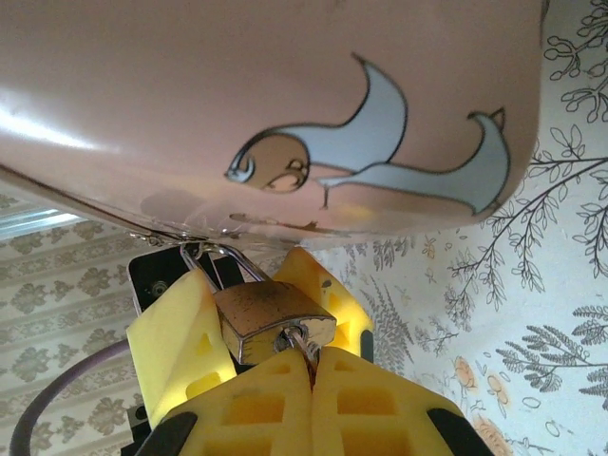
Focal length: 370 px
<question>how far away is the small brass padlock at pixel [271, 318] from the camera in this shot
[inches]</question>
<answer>3.8 in</answer>
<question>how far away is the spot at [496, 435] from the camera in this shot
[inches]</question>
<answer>7.4 in</answer>
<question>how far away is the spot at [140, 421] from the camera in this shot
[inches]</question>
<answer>6.0 in</answer>
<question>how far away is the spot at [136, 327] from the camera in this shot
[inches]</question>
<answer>4.4 in</answer>
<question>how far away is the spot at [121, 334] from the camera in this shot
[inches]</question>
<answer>31.0 in</answer>
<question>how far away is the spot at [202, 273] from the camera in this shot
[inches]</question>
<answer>4.2 in</answer>
